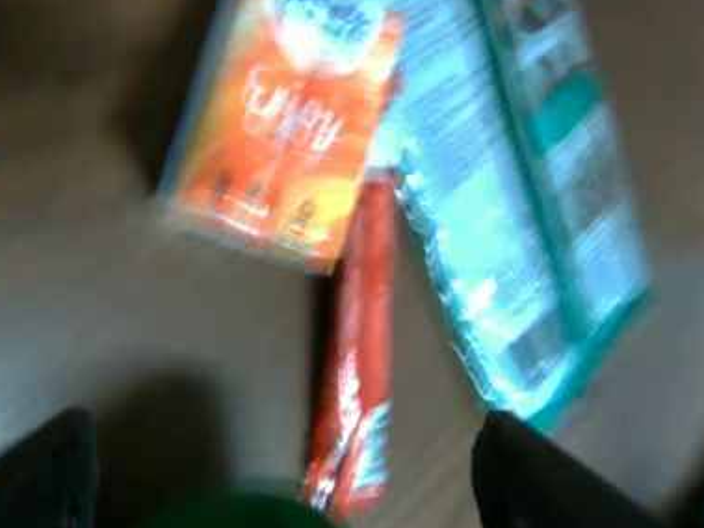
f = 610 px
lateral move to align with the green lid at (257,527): left: 0.2 inches
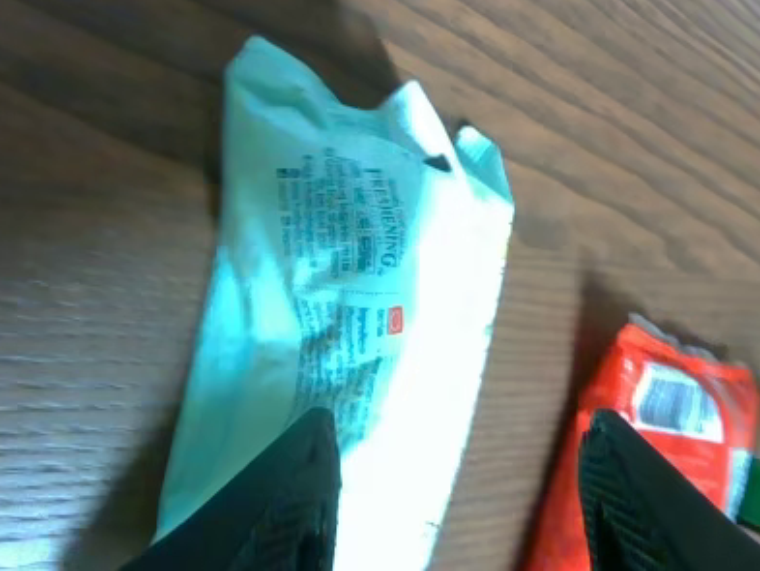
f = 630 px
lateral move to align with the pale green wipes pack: left: 0.6 inches
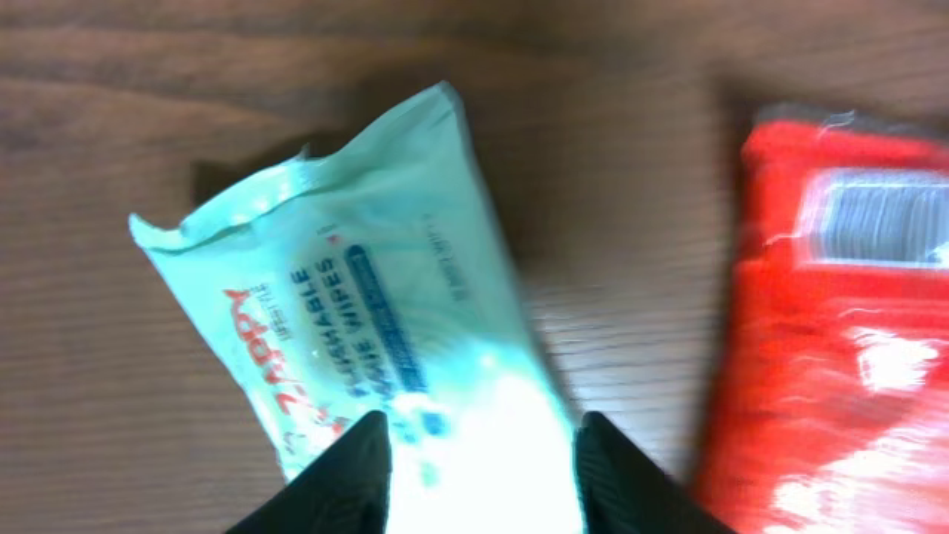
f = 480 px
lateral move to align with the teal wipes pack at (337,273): left: 1.2 inches
